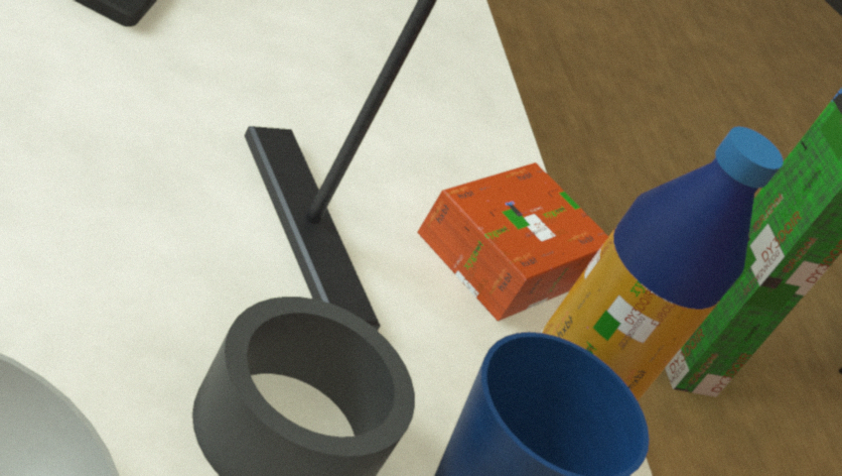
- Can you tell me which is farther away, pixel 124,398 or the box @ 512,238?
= box @ 512,238
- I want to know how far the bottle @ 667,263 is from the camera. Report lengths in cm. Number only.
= 68.3
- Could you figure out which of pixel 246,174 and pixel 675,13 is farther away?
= pixel 675,13
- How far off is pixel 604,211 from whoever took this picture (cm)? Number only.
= 256.3
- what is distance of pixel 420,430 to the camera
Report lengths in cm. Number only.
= 73.1
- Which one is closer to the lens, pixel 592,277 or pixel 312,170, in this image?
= pixel 592,277
